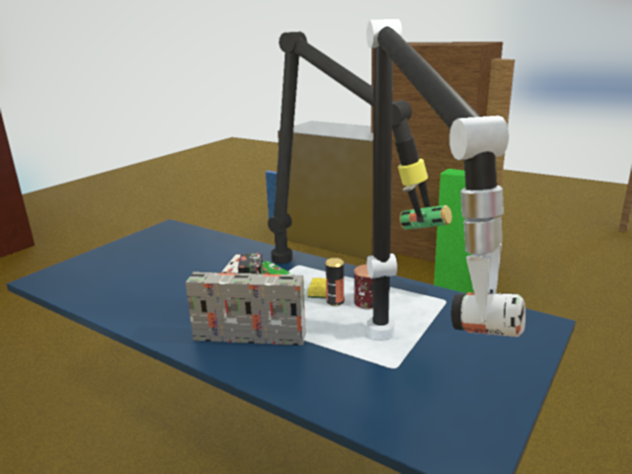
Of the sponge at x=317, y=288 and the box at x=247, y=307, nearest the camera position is the box.
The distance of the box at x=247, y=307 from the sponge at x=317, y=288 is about 1 ft.
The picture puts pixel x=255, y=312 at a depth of 4 ft.
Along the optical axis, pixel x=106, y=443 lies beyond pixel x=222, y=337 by 2 ft.
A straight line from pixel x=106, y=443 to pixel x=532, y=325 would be 5 ft long.
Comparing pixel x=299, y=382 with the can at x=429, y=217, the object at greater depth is the can at x=429, y=217.
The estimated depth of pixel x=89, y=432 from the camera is 7 ft.
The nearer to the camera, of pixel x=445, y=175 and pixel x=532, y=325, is pixel x=532, y=325.
